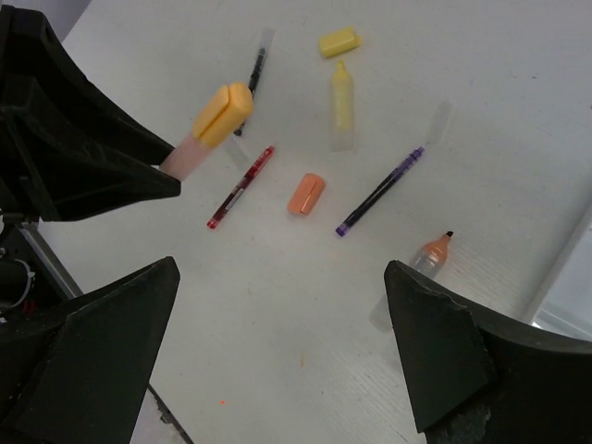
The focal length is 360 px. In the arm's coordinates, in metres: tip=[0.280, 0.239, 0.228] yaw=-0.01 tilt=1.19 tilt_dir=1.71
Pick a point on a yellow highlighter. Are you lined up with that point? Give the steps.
Yellow highlighter: pixel (228, 108)
Where the gripper would land, going straight down: (369, 303)
Gap right in the image ≈ -0.043 m
Gap up in the image ≈ 0.098 m
Image right, in the arm's axes = (cos(yaw), sin(yaw)) = (cos(-0.01), sin(-0.01)) = (1.000, -0.010)
Image up, in the arm's axes = (-sin(yaw), cos(yaw)) = (0.010, 1.000)
Move = gap right × image right + gap up × image up = -0.043 × (1.000, -0.010) + 0.098 × (0.010, 1.000) = (-0.042, 0.098) m
Goal = tip + move = (0.280, 0.239) + (-0.042, 0.098) = (0.238, 0.337) m
Distance to move = √((-0.042)² + 0.098²) = 0.107 m
Lined up (within 0.02 m)? 0.107 ≥ 0.02, so no
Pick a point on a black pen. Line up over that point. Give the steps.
Black pen: pixel (268, 32)
Where the gripper would land, going straight down: (369, 303)
Gap right in the image ≈ -0.106 m
Gap up in the image ≈ 0.332 m
Image right, in the arm's axes = (cos(yaw), sin(yaw)) = (cos(-0.01), sin(-0.01)) = (1.000, -0.010)
Image up, in the arm's axes = (-sin(yaw), cos(yaw)) = (0.010, 1.000)
Move = gap right × image right + gap up × image up = -0.106 × (1.000, -0.010) + 0.332 × (0.010, 1.000) = (-0.103, 0.333) m
Goal = tip + move = (0.280, 0.239) + (-0.103, 0.333) = (0.177, 0.572) m
Distance to move = √((-0.103)² + 0.333²) = 0.349 m
Lined up before the move (within 0.02 m)? 0.349 ≥ 0.02, so no
